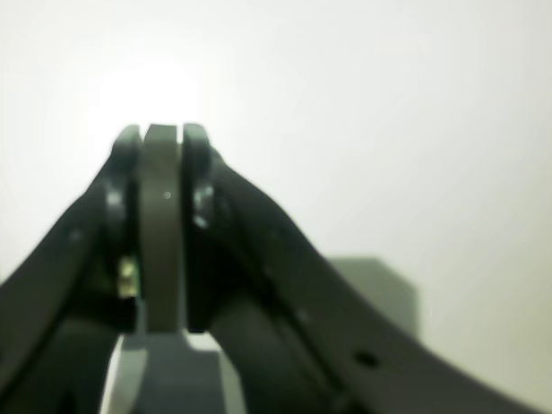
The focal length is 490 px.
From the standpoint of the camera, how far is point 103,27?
4.73 inches

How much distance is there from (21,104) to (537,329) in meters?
0.141

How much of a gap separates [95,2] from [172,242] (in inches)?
2.88

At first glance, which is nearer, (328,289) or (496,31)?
(328,289)

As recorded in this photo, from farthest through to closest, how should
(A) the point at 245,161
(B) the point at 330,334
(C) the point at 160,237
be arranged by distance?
(A) the point at 245,161
(C) the point at 160,237
(B) the point at 330,334

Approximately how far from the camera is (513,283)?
13.0 centimetres

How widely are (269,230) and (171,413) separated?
0.068 meters

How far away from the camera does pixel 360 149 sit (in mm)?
126

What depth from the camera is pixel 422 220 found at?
12.8 centimetres

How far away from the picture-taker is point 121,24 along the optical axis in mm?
120

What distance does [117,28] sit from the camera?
0.395 ft

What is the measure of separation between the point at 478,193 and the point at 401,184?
0.73 inches

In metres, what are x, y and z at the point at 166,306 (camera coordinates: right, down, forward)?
(-0.021, 0.019, 0.092)

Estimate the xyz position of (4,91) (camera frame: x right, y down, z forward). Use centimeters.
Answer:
(-7.1, -3.0, 11.9)

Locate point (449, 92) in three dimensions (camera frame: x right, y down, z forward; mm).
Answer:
(42, -28, 128)

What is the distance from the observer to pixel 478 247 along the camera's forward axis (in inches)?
5.09

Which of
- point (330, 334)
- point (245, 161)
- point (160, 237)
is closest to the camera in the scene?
point (330, 334)

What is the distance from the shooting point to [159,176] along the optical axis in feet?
0.293

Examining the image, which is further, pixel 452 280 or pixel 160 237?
pixel 452 280

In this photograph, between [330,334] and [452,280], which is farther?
[452,280]

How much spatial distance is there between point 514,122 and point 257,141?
0.208ft

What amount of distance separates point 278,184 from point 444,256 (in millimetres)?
44

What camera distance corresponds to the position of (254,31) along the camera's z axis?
123mm
